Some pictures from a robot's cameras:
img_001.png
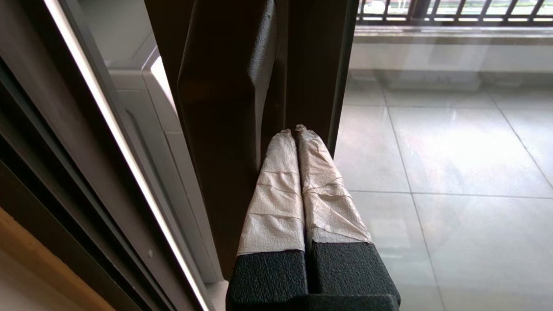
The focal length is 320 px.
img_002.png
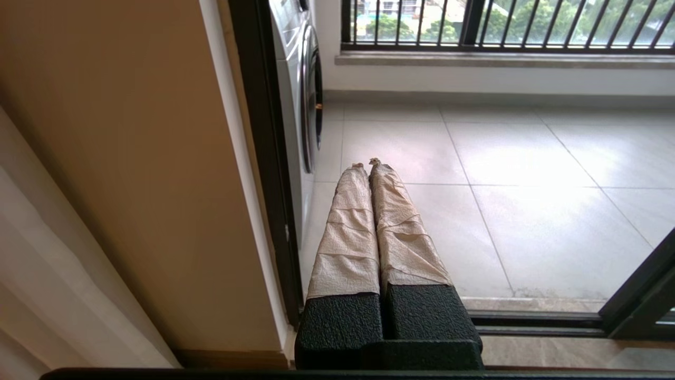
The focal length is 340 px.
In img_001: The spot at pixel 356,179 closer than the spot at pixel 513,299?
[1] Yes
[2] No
2
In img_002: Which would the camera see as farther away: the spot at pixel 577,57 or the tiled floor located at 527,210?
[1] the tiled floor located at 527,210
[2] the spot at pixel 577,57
2
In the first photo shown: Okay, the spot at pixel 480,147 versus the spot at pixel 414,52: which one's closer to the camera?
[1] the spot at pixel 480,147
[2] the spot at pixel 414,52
1
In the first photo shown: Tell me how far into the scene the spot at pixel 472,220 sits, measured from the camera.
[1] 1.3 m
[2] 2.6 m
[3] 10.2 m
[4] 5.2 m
1
